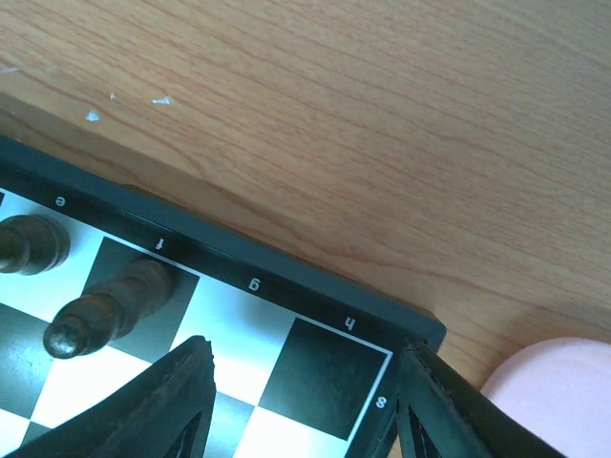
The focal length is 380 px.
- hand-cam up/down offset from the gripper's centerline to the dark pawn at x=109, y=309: up by 2.1 cm
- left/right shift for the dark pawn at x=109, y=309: left by 4.4 cm
